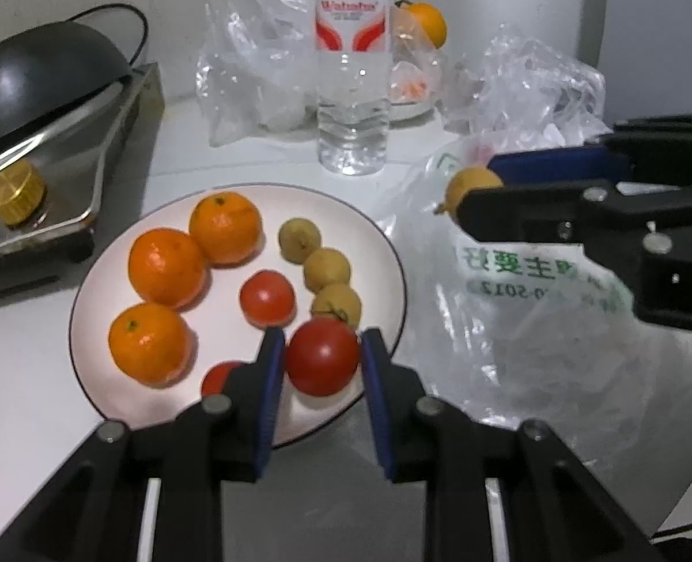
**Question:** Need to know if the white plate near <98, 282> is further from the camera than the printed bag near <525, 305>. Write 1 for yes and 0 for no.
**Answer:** 0

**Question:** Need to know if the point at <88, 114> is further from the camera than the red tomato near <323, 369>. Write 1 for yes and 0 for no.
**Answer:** 1

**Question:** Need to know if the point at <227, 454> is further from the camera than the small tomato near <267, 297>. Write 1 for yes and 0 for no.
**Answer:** 0

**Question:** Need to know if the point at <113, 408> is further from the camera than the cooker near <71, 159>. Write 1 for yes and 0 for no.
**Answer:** 0

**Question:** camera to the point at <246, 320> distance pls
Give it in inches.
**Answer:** ~7.1 in

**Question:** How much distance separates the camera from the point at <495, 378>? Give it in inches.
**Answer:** ~6.5 in

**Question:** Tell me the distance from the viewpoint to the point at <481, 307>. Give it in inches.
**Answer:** ~7.9 in

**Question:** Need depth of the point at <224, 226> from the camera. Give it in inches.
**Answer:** ~7.3 in

